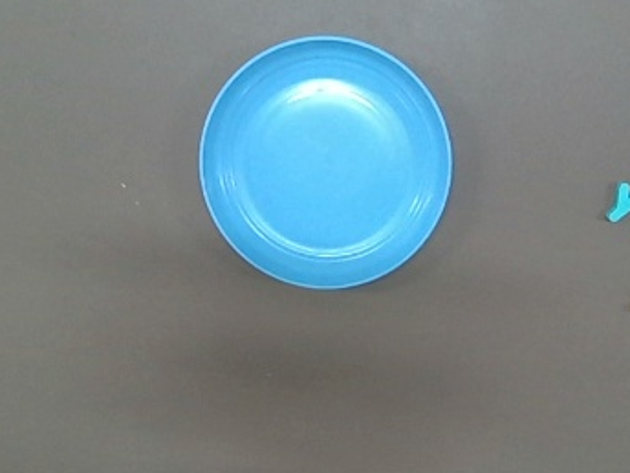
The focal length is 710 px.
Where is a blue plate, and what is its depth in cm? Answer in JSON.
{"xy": [325, 145], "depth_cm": 56.8}
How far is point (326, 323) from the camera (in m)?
0.607
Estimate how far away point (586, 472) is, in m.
0.633
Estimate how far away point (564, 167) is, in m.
0.577
